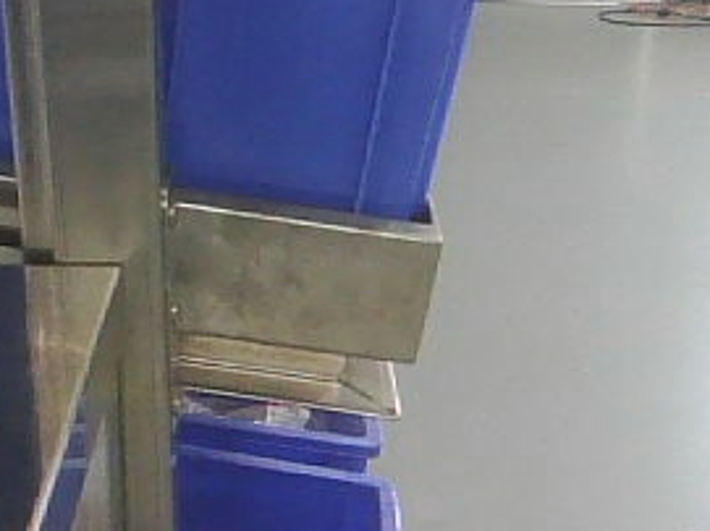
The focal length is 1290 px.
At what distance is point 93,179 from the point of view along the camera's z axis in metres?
0.55

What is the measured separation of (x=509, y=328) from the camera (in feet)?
7.10

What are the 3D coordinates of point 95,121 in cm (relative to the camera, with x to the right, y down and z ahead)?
(-11.0, -6.2, 54.3)

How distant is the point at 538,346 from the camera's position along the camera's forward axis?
2.11 meters

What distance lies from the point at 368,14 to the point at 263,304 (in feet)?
0.48

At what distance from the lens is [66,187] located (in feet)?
1.82

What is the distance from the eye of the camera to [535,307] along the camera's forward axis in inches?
88.10

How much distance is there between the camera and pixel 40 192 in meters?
0.56

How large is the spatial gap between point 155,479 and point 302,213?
0.15 metres

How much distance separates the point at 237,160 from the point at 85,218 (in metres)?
0.09

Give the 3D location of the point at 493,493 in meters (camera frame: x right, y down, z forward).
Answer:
(0.183, 0.301, 1.708)

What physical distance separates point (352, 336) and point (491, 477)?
1155 mm

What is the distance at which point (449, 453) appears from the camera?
70.66 inches

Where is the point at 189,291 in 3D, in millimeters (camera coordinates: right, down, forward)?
(-80, 12, 624)

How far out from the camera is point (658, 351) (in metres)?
2.09

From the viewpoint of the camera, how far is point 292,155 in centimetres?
62.0
